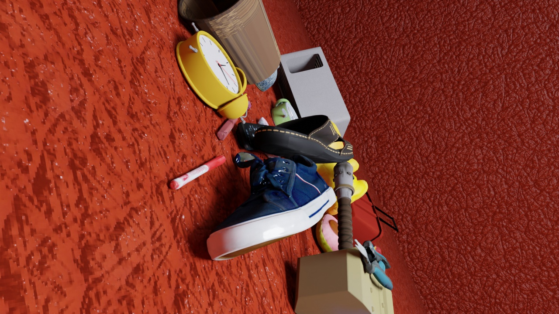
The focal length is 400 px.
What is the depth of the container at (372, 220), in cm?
98.0
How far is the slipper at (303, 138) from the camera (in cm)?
70.9
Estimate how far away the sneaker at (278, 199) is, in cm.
51.3
